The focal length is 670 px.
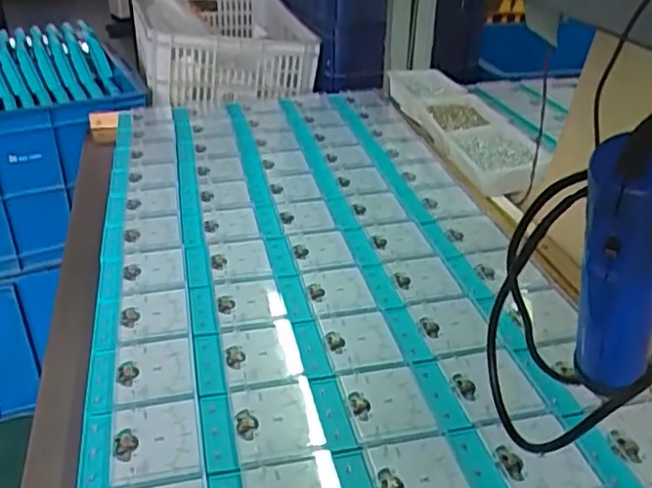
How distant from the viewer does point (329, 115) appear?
1.343 m

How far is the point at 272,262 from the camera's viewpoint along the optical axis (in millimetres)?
921

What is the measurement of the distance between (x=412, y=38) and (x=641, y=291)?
4.254 ft

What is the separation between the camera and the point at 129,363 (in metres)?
0.725

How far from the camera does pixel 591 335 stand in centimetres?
38.1

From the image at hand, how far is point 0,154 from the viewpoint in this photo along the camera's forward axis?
1.416m

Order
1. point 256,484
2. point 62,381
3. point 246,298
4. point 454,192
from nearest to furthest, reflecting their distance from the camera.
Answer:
point 256,484 → point 246,298 → point 454,192 → point 62,381

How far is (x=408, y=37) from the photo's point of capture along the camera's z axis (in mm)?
1541

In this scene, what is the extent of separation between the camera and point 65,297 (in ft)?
5.293

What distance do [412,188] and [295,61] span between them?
63.1cm

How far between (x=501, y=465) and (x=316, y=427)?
0.174m

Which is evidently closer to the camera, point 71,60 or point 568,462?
point 568,462

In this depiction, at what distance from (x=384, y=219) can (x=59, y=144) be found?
0.822m

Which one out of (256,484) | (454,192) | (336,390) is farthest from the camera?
(454,192)

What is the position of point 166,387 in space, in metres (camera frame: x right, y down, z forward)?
(-0.166, 0.150, 0.697)

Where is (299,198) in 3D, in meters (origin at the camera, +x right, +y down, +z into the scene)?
(-0.042, -0.072, 1.069)

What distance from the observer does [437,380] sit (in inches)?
28.06

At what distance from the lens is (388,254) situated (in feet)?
3.060

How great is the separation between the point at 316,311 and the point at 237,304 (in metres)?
0.099

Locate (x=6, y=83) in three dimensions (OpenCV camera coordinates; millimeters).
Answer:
(-810, -408, 1682)

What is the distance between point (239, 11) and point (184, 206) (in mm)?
1168

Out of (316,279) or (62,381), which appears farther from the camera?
(62,381)
